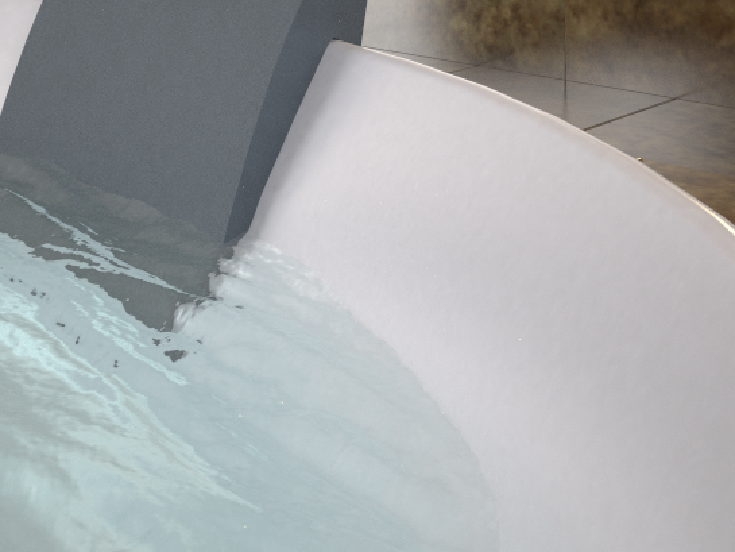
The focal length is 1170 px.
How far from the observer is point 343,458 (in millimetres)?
574

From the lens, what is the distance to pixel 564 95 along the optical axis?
161 centimetres

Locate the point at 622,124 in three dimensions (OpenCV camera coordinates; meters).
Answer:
(0.31, -0.18, 1.46)

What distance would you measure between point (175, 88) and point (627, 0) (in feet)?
2.92

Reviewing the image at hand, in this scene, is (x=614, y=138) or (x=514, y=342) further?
(x=614, y=138)

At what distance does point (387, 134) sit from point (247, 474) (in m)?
0.27

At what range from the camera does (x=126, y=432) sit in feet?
1.89

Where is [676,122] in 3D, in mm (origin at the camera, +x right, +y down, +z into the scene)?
(384, -187, 1474)

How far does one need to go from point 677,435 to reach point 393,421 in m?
0.18

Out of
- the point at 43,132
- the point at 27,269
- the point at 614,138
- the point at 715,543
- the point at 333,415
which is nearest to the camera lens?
the point at 715,543

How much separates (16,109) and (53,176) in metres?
0.10

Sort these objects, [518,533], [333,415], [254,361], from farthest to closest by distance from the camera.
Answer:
[254,361], [333,415], [518,533]

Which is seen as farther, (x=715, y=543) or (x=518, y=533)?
(x=518, y=533)

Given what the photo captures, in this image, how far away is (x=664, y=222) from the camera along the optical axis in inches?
19.9

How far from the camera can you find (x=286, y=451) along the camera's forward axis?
59 centimetres

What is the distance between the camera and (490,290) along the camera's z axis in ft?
1.99

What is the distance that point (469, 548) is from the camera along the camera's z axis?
517 mm

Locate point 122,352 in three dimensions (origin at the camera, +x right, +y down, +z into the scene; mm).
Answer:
(-133, 40, 666)

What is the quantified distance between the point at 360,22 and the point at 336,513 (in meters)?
0.44

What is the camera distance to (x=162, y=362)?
0.67m

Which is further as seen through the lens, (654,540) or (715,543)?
(654,540)

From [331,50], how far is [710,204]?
0.92 feet

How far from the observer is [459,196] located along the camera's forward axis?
670mm
